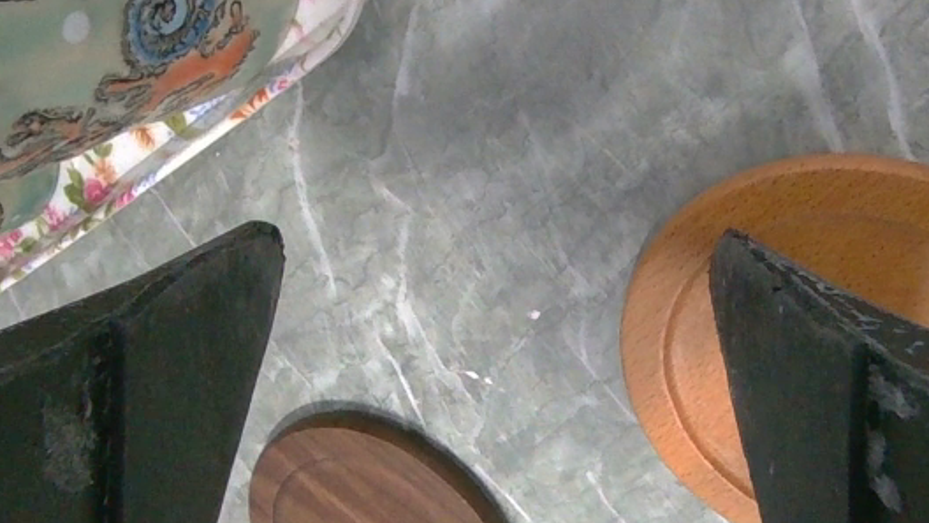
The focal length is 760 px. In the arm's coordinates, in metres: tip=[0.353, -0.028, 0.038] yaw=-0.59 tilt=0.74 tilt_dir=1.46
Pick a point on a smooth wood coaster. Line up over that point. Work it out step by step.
Smooth wood coaster: pixel (366, 500)
Spot straight below the gripper: (542, 199)
Error right in the picture ≈ -0.050 m
Error up in the picture ≈ -0.095 m
Picture right, in the arm's axes = (cos(yaw), sin(yaw)) = (cos(-0.59), sin(-0.59)) = (0.831, -0.556)
Picture up, in the arm's axes = (-sin(yaw), cos(yaw)) = (0.556, 0.831)
Move = error right × picture right + error up × picture up = -0.050 × (0.831, -0.556) + (-0.095) × (0.556, 0.831) = (-0.094, -0.051) m
New position = tip + move = (0.353, -0.028) + (-0.094, -0.051) = (0.259, -0.079) m
Length of the move = √((-0.094)² + (-0.051)²) = 0.107 m
Lined up to begin with (within 0.02 m)? 0.107 ≥ 0.02, so no
